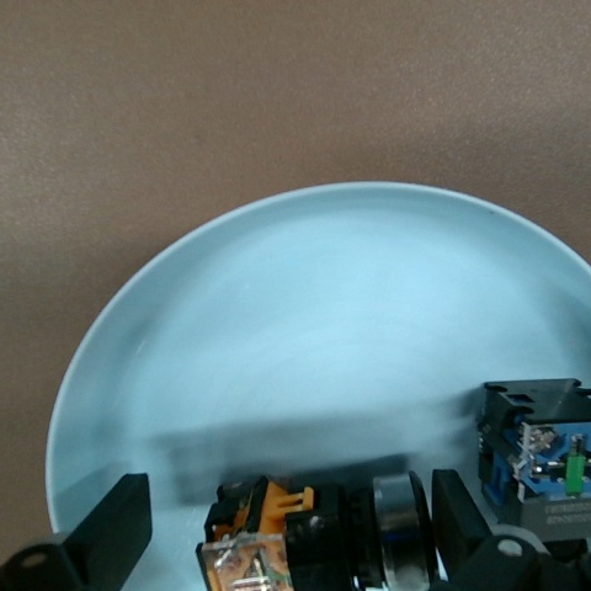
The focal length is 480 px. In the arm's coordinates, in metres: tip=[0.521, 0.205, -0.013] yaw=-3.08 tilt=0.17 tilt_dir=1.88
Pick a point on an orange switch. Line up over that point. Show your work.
Orange switch: at (282, 543)
Spot straight below the gripper: (294, 481)
Offset right in the picture ≈ -0.003 m
Offset up in the picture ≈ 0.003 m
Picture right, in the arm's axes = (cos(yaw), sin(yaw)) = (cos(-3.08), sin(-3.08)) = (-0.998, -0.062)
Picture up, in the arm's axes = (-sin(yaw), cos(yaw)) = (0.062, -0.998)
Move = offset right × picture right + offset up × picture up = -0.003 × (-0.998, -0.062) + 0.003 × (0.062, -0.998) = (0.003, -0.003) m
Goal = tip + move = (0.521, 0.205) + (0.003, -0.003) = (0.524, 0.202) m
Distance to move = √(0.003² + (-0.003)²) = 0.004 m
Already lined up (within 0.02 m)? 0.004 < 0.02, so yes
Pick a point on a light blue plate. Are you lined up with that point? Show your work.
Light blue plate: at (334, 319)
Spot straight below the gripper: (294, 481)
Offset right in the picture ≈ 0.015 m
Offset up in the picture ≈ 0.059 m
Picture right, in the arm's axes = (cos(yaw), sin(yaw)) = (cos(-3.08), sin(-3.08)) = (-0.998, -0.062)
Picture up, in the arm's axes = (-sin(yaw), cos(yaw)) = (0.062, -0.998)
Move = offset right × picture right + offset up × picture up = 0.015 × (-0.998, -0.062) + 0.059 × (0.062, -0.998) = (-0.011, -0.060) m
Goal = tip + move = (0.521, 0.205) + (-0.011, -0.060) = (0.510, 0.145) m
Distance to move = √((-0.011)² + (-0.060)²) = 0.061 m
Lined up (within 0.02 m)? 0.061 ≥ 0.02, so no
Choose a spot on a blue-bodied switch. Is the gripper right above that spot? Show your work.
Blue-bodied switch: at (560, 461)
Spot straight below the gripper: (294, 481)
Offset right in the picture ≈ 0.076 m
Offset up in the picture ≈ 0.024 m
Picture right, in the arm's axes = (cos(yaw), sin(yaw)) = (cos(-3.08), sin(-3.08)) = (-0.998, -0.062)
Picture up, in the arm's axes = (-sin(yaw), cos(yaw)) = (0.062, -0.998)
Move = offset right × picture right + offset up × picture up = 0.076 × (-0.998, -0.062) + 0.024 × (0.062, -0.998) = (-0.074, -0.029) m
Goal = tip + move = (0.521, 0.205) + (-0.074, -0.029) = (0.447, 0.176) m
Distance to move = √((-0.074)² + (-0.029)²) = 0.079 m
Lined up (within 0.02 m)? 0.079 ≥ 0.02, so no
